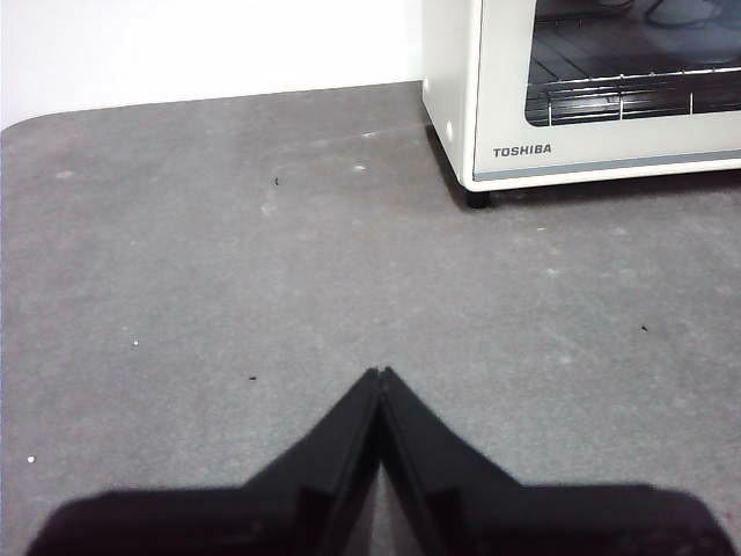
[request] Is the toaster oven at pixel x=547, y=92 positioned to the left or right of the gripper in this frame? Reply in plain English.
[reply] To grasp the toaster oven at pixel x=547, y=92, the jaws have to slide right.
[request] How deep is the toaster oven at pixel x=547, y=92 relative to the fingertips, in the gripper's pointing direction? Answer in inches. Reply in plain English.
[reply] The forward distance from the fingertips along the gripper's pointing direction to the toaster oven at pixel x=547, y=92 is 10.2 inches.
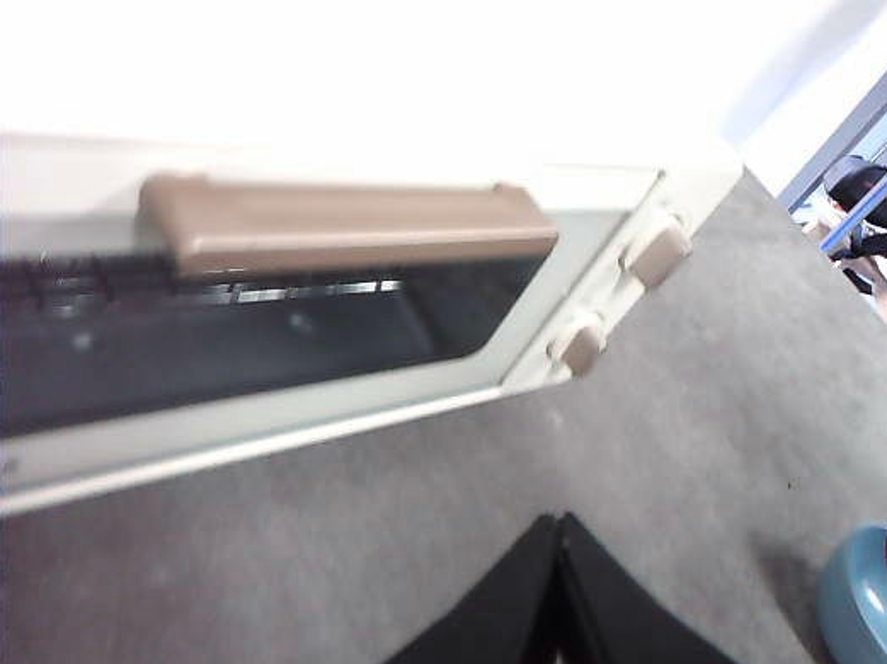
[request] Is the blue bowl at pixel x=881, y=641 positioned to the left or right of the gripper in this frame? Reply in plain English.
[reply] To grasp the blue bowl at pixel x=881, y=641, the jaws have to slide right.
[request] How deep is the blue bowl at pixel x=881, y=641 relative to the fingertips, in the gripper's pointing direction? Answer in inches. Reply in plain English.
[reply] The forward distance from the fingertips along the gripper's pointing direction to the blue bowl at pixel x=881, y=641 is 10.1 inches.
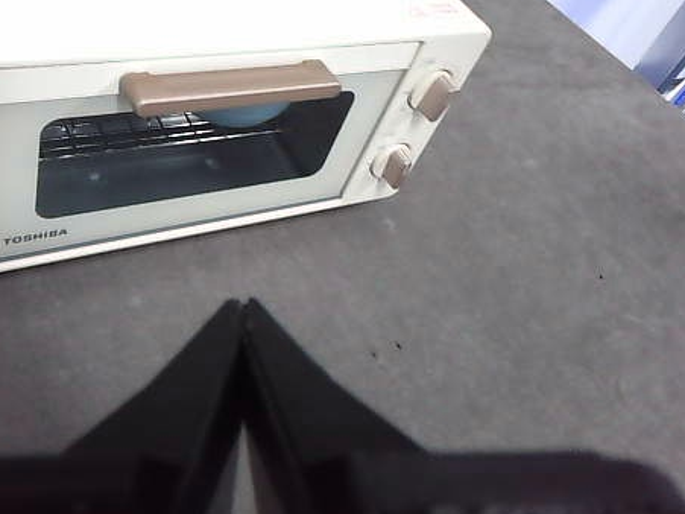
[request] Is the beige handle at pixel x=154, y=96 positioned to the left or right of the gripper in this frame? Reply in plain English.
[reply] To grasp the beige handle at pixel x=154, y=96, the jaws have to slide left.
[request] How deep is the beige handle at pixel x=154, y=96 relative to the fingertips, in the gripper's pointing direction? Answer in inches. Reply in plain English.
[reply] The forward distance from the fingertips along the gripper's pointing direction to the beige handle at pixel x=154, y=96 is 9.7 inches.
